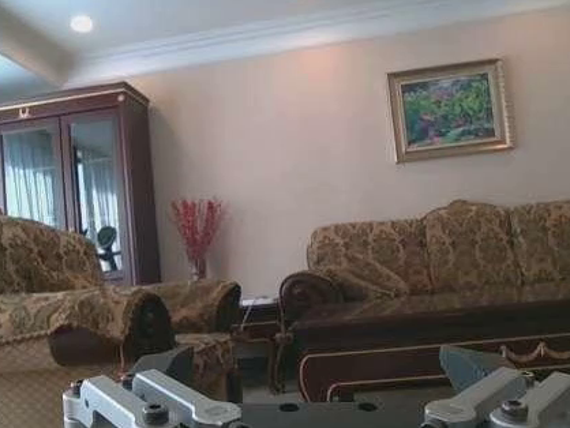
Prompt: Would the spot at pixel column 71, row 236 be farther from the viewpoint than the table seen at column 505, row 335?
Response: yes

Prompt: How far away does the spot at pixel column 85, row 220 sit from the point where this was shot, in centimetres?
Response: approximately 358.6 centimetres

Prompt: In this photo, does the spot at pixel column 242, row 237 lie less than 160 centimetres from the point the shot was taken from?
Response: no

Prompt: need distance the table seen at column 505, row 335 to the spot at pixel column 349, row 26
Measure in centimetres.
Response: approximately 283.8 centimetres

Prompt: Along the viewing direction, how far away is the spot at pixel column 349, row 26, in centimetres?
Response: approximately 382.0 centimetres

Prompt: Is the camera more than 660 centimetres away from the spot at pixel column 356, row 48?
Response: no

